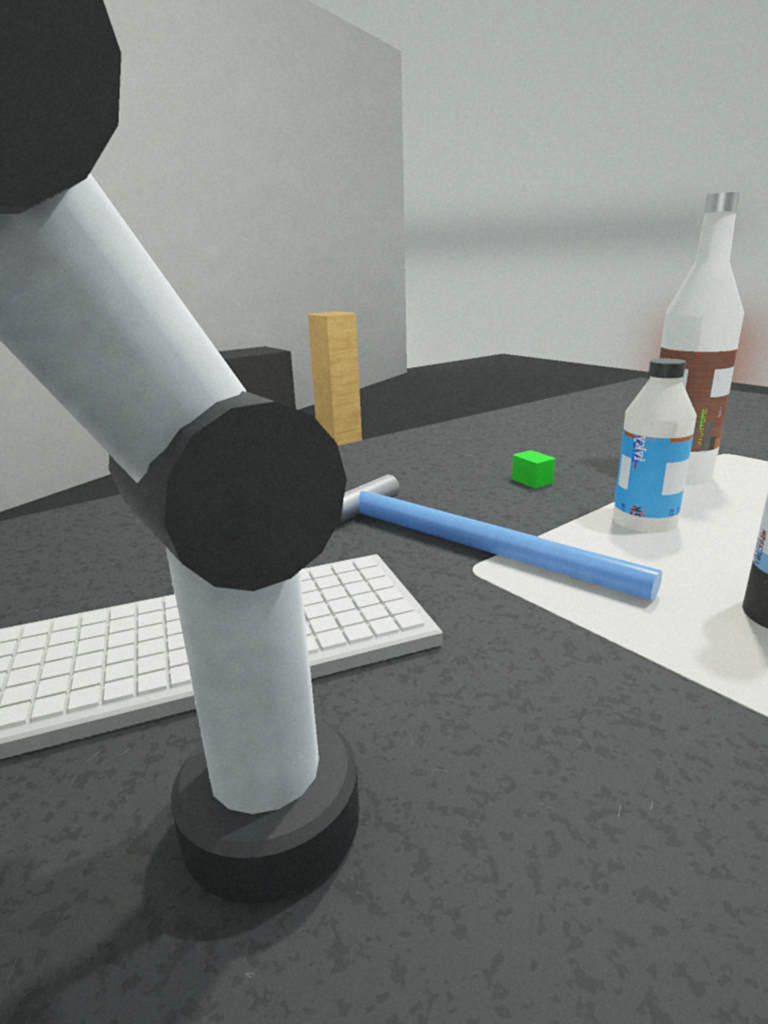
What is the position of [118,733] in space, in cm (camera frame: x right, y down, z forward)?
(-15.5, 12.9, 35.0)

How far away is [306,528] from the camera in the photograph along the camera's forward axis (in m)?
0.209

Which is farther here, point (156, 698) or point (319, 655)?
point (319, 655)

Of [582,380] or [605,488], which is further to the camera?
[582,380]

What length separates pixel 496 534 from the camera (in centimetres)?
53.0

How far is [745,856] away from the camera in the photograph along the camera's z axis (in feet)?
0.874

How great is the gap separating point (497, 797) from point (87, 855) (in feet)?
0.643

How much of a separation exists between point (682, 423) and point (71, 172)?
52.3cm

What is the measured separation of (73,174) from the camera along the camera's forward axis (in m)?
0.135

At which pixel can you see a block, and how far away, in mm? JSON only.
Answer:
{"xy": [533, 469], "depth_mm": 694}

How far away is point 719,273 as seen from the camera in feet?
2.030

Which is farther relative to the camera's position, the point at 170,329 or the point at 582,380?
the point at 582,380

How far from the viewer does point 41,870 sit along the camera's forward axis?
27.1cm

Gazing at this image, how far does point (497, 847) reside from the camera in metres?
0.274

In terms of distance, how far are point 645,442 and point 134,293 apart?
0.491 meters

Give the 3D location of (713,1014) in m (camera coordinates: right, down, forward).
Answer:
(0.116, 0.177, 0.212)

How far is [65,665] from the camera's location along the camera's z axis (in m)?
0.385

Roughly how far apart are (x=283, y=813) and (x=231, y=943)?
5.0 cm
